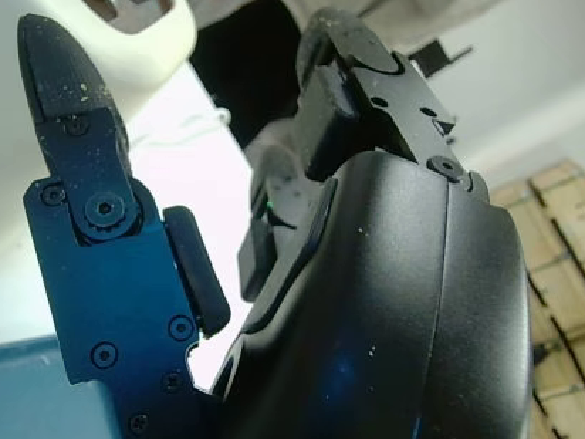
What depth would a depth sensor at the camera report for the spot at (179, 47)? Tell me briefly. It's about 18.2 cm away.
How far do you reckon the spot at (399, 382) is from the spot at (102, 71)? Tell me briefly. Close to 13.3 cm.
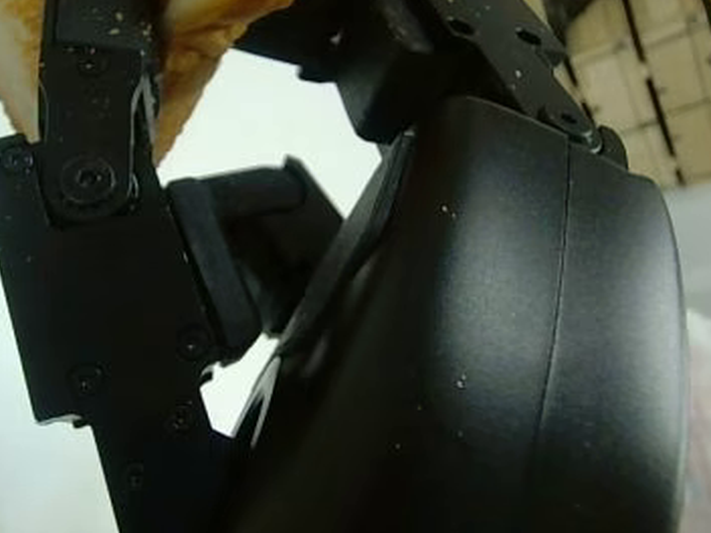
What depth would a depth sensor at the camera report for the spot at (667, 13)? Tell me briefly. It's about 276.8 cm away.
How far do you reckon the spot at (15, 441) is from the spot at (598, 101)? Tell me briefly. Close to 317.3 cm.
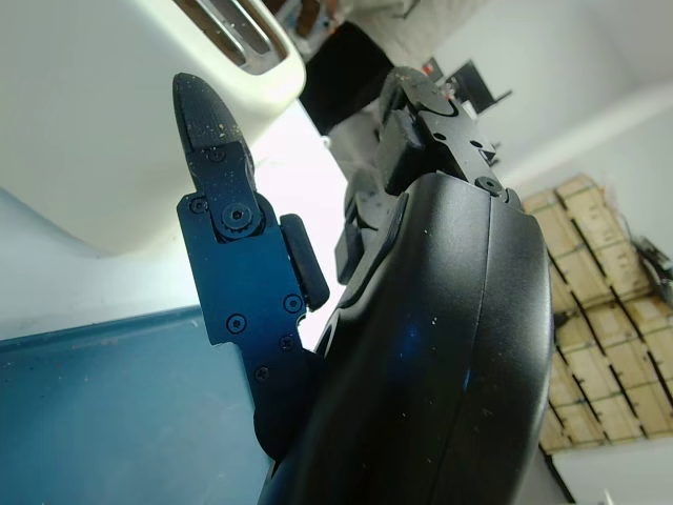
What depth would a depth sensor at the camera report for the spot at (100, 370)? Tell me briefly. It's about 17.9 cm away.
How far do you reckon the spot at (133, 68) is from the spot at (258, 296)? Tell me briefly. Close to 12.1 cm.
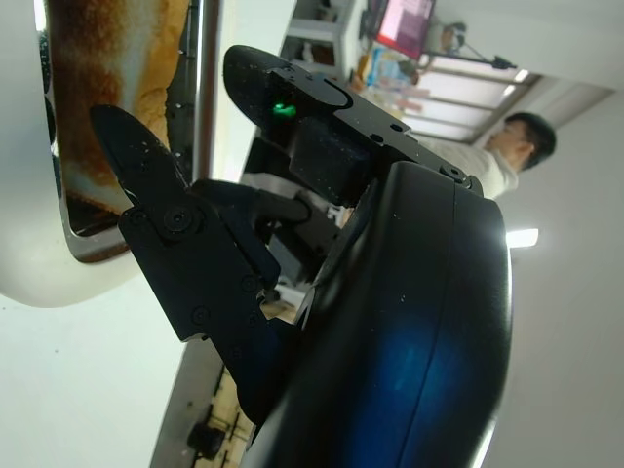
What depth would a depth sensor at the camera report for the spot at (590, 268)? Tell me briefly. It's about 268.2 cm away.
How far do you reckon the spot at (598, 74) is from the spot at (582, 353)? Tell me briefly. Close to 267.5 cm.
